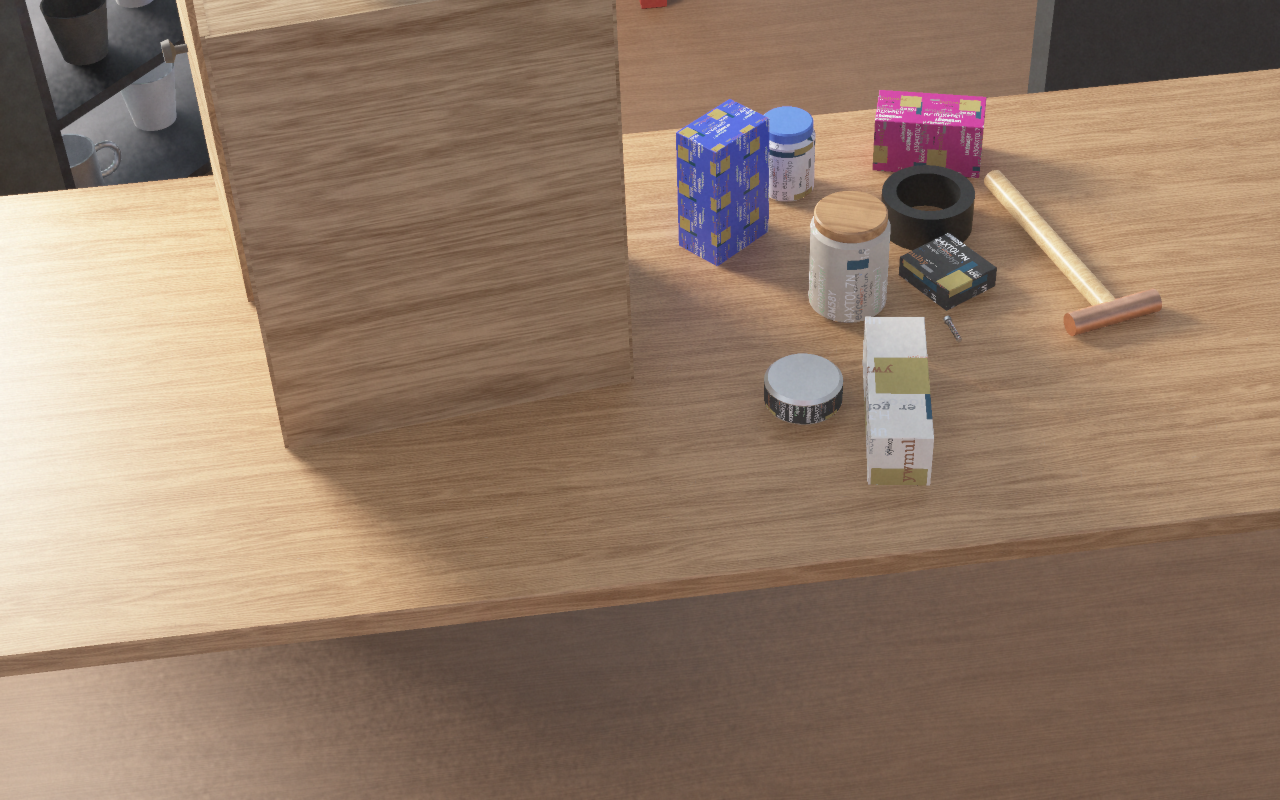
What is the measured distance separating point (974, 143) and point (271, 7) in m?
0.96

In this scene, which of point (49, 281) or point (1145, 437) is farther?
point (49, 281)

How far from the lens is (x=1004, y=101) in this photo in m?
2.62

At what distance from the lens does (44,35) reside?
281.9cm

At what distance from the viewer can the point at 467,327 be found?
212.6cm

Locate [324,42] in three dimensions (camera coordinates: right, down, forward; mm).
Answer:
(-291, -329, 1866)

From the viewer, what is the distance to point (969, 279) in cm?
230.2

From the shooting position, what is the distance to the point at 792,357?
2.20m

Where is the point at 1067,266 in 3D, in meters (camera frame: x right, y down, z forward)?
(0.491, -0.153, 2.327)

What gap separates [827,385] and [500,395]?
1.160 ft

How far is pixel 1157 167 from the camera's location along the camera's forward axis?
250.0 cm

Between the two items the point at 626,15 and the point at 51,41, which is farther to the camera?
the point at 626,15

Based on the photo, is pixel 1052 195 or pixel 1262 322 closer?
pixel 1262 322

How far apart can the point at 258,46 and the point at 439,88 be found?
0.18 metres

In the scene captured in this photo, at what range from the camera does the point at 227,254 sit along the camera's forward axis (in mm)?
2433

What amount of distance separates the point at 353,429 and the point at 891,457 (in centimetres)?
57.5

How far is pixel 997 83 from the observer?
4162mm
